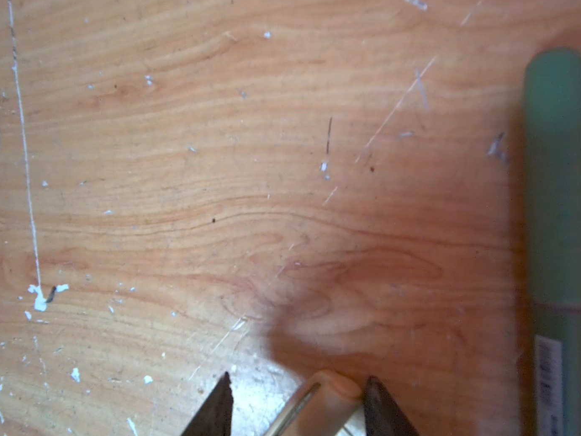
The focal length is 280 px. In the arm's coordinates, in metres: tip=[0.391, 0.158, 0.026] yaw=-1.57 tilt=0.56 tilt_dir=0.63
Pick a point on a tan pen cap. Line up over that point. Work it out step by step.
Tan pen cap: at (305, 429)
Going straight down, the gripper lands at: (307, 385)
Offset right in the image ≈ 0.002 m
Offset up in the image ≈ -0.011 m
Image right, in the arm's axes = (cos(yaw), sin(yaw)) = (cos(-1.57), sin(-1.57)) = (0.001, -1.000)
Image up, in the arm's axes = (-sin(yaw), cos(yaw)) = (1.000, 0.001)
Move = offset right × image right + offset up × image up = 0.002 × (0.001, -1.000) + (-0.011) × (1.000, 0.001) = (-0.011, -0.002) m
New position = tip + move = (0.391, 0.158) + (-0.011, -0.002) = (0.380, 0.156) m
Length of the move = √((-0.011)² + (-0.002)²) = 0.011 m
Lined up already (within 0.02 m)? 0.011 < 0.02, so yes
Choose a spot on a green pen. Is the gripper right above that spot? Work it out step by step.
Green pen: at (560, 402)
Going straight down, the gripper lands at: (307, 385)
Offset right in the image ≈ 0.070 m
Offset up in the image ≈ 0.012 m, ignoring height (the point only appears below the landing spot because of the viewpoint)
Image right, in the arm's axes = (cos(yaw), sin(yaw)) = (cos(-1.57), sin(-1.57)) = (0.001, -1.000)
Image up, in the arm's axes = (-sin(yaw), cos(yaw)) = (1.000, 0.001)
Move = offset right × image right + offset up × image up = 0.070 × (0.001, -1.000) + 0.012 × (1.000, 0.001) = (0.012, -0.070) m
New position = tip + move = (0.391, 0.158) + (0.012, -0.070) = (0.403, 0.088) m
Length of the move = √(0.012² + (-0.070)²) = 0.071 m
Lined up (within 0.02 m)? 0.071 ≥ 0.02, so no
